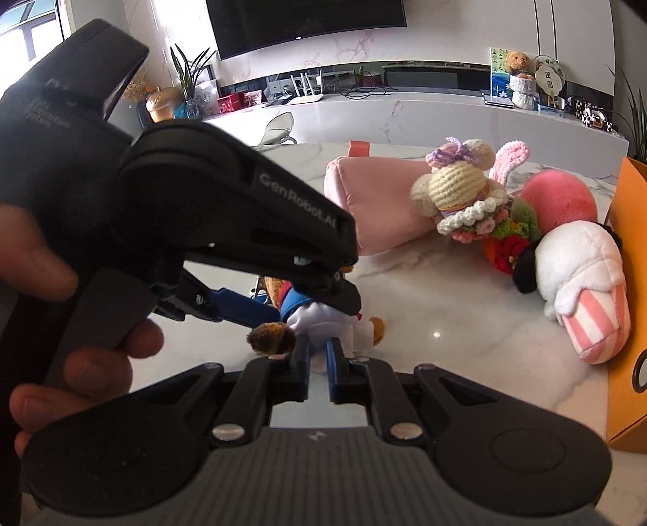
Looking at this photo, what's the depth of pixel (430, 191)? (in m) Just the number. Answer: 0.228
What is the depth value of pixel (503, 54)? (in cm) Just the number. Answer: 98.6
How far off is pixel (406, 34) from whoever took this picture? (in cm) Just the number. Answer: 116.8
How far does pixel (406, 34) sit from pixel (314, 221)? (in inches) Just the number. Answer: 66.7
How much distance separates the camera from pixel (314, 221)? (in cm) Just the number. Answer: 10.1
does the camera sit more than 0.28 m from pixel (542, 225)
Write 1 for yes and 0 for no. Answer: 0
